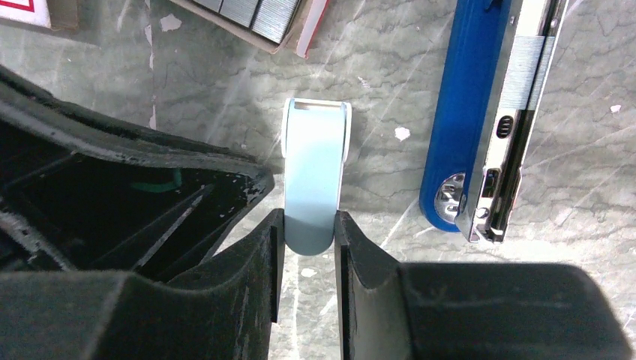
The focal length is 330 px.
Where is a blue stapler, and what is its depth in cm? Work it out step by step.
Pixel: (504, 35)
Edge pixels: (438, 100), (533, 124)
Span in pixels = √((533 − 438)² + (124 − 100)²) = 98 px
Physical span ≈ 3.8 cm
Depth = focal length × physical span ÷ span in pixels = 330 × 3.8 ÷ 98 = 12.8 cm
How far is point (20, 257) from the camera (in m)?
0.072
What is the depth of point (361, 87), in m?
0.147
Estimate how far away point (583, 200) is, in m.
0.168
